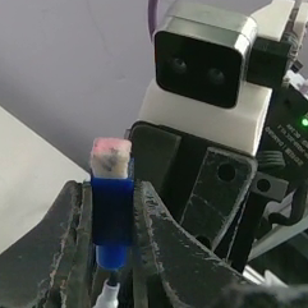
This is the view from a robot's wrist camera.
Operator: depth of the surface at (113,172)
Report lengths in mm. Return JSON.
Robot: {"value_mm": 135}
Operator: Okay, the surface at (31,254) versus the surface at (114,63): which one's closer to the camera? Return JSON.
Robot: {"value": "surface at (31,254)"}
Operator: Tell me how far into the scene the surface at (104,159) sits, measured from the camera. Report lengths in mm. Return JSON.
Robot: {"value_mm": 135}
Operator: The surface at (184,16) is how far from the camera (mm)? Return JSON.
Robot: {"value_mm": 221}
Operator: How far from the camera would you say the surface at (120,169) is (mm)? Return JSON.
Robot: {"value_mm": 135}
Operator: I need to know: is the surface at (134,42) over 500 mm from the camera? Return JSON.
Robot: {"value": true}
